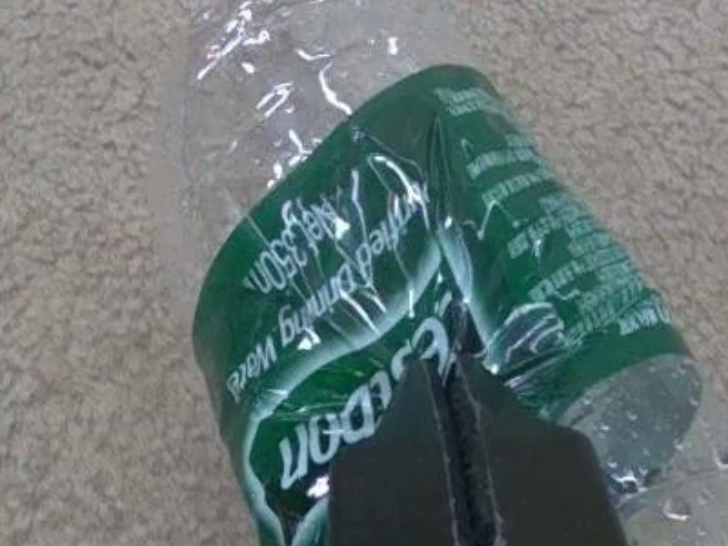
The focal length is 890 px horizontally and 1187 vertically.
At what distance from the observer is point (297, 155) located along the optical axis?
0.16 m

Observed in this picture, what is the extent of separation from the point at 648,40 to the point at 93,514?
0.506 feet

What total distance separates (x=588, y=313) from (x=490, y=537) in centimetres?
4.2

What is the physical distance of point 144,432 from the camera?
0.17 meters

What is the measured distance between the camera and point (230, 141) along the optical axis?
163 mm

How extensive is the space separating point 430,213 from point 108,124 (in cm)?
9.2

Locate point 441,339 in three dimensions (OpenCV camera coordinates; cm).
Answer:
(1.3, 0.8, 14.2)

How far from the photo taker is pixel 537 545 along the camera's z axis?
10.2 centimetres

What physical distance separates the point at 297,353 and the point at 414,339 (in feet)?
0.06

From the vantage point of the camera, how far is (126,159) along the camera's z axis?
7.91 inches

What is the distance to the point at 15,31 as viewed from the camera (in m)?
0.22

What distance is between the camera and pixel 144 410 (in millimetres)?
168

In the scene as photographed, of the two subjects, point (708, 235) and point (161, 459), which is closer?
point (161, 459)

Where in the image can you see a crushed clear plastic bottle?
(441, 295)

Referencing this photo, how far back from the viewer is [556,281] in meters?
0.14

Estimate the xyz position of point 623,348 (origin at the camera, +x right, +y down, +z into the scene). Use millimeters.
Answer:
(40, 9, 135)
